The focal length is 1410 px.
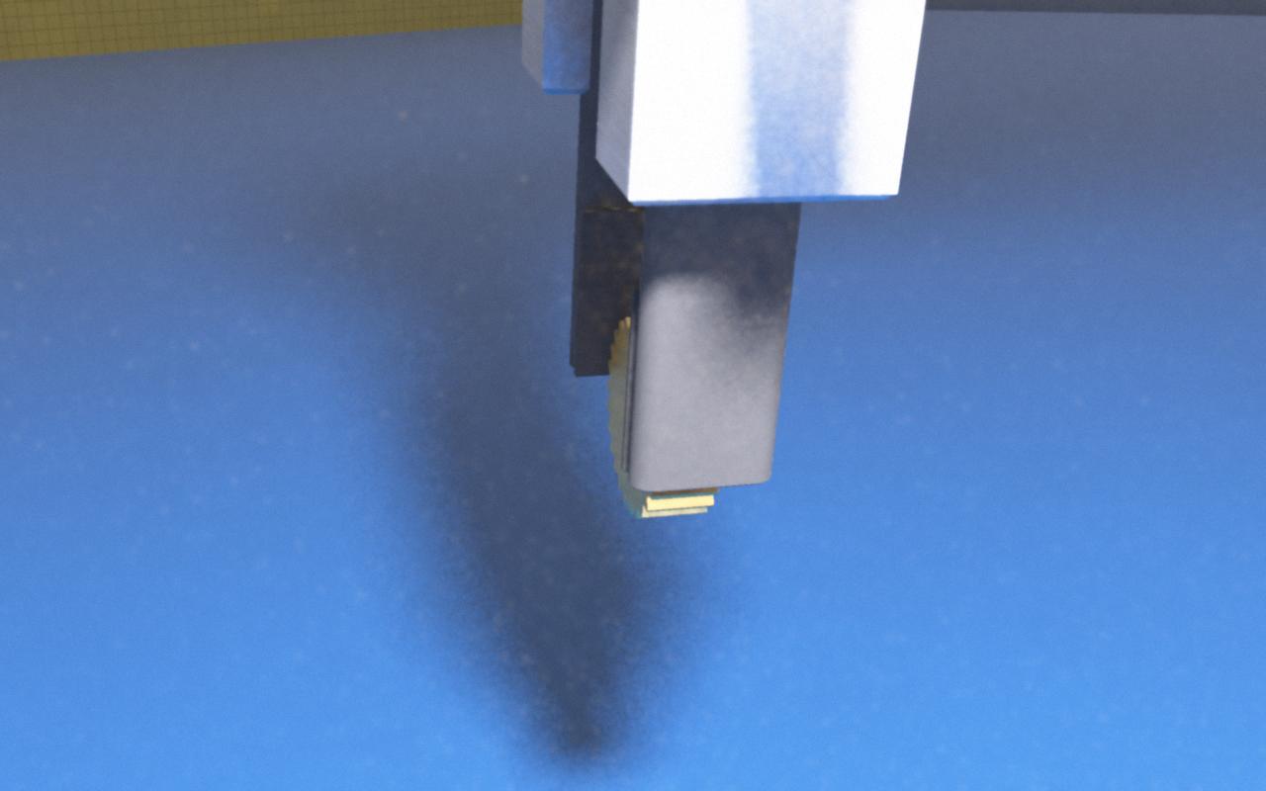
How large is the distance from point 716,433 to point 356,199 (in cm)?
93.3

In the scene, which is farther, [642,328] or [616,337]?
[616,337]

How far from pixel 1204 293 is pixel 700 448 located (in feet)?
2.045

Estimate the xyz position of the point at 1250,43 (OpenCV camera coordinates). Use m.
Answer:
(1.025, -0.585, 2.336)

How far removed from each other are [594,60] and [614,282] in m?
0.033

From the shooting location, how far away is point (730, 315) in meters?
0.175

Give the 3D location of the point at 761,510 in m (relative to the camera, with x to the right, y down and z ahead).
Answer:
(0.042, 0.038, 0.467)

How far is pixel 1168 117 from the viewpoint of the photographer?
1.430 meters

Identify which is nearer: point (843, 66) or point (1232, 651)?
point (843, 66)

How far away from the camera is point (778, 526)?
454 mm

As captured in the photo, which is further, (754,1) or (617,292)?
(617,292)

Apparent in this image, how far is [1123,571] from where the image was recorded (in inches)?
16.37

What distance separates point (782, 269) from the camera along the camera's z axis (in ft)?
0.572

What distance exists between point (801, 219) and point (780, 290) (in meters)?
0.792

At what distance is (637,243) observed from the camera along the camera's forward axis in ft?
0.682

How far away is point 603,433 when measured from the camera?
1.786 feet

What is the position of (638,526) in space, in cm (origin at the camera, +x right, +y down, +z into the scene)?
(0.2, 4.3, 45.7)

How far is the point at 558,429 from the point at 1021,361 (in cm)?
21.6

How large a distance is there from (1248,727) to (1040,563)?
0.097 meters

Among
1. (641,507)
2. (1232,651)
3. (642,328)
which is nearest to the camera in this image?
(642,328)

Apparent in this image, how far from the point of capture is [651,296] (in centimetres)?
17.3

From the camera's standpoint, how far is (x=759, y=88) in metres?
0.152

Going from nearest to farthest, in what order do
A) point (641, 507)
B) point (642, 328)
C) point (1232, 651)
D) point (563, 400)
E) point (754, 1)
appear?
point (754, 1)
point (642, 328)
point (641, 507)
point (1232, 651)
point (563, 400)
